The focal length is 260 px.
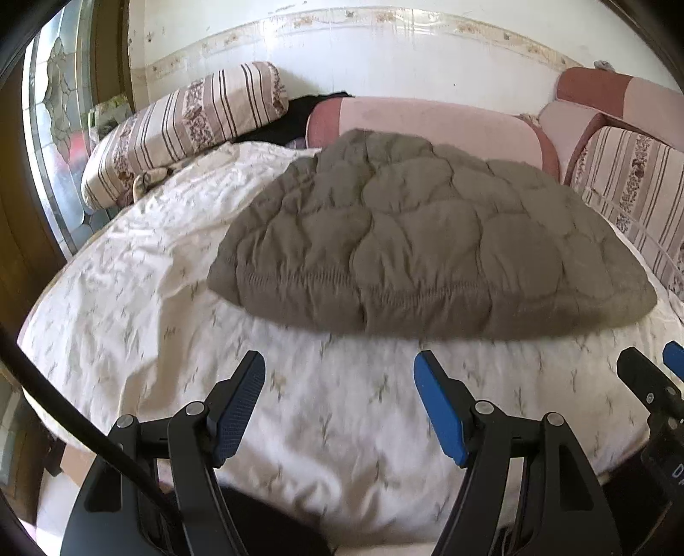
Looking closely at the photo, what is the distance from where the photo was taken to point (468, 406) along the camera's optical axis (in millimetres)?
72

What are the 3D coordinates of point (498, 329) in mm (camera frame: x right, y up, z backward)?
(127, -34, -184)

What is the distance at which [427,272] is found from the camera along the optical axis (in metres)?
0.172

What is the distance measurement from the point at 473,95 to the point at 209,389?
1.145 metres

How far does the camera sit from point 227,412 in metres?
0.072

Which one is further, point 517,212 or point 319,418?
point 517,212

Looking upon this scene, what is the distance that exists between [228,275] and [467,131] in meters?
0.738

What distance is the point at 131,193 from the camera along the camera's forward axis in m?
0.555

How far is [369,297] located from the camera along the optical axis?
0.590 ft

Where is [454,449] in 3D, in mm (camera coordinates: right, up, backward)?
(34, -49, -64)

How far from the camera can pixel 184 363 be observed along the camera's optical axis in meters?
0.198

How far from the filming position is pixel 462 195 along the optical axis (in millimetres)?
223

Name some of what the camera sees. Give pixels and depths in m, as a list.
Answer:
- striped floral pillow (184, 128): 0.564 m
- white bed sheet (141, 299): 0.259 m
- grey-brown quilted puffer garment (423, 239): 0.185 m

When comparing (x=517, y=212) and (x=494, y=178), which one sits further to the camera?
(x=494, y=178)

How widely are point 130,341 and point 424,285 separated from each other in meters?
0.285

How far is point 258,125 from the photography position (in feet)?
2.177

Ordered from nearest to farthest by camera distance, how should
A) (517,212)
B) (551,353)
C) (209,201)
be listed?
(551,353) → (517,212) → (209,201)

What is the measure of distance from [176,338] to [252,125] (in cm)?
69.9
